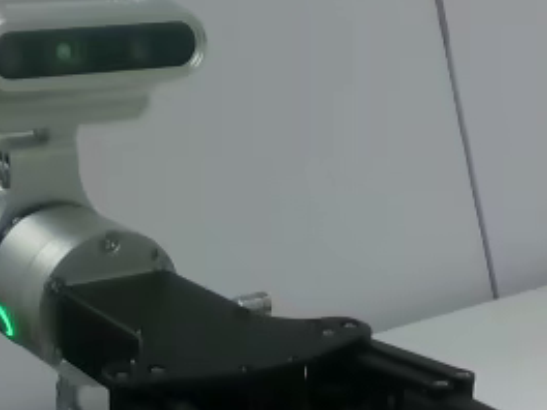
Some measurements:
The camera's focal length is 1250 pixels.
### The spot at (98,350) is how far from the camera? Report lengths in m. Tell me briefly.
Close to 0.444m.

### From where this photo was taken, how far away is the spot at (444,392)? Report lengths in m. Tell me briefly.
Roughly 0.395m from the viewpoint.

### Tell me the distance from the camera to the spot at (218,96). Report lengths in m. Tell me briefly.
0.827m from the camera.

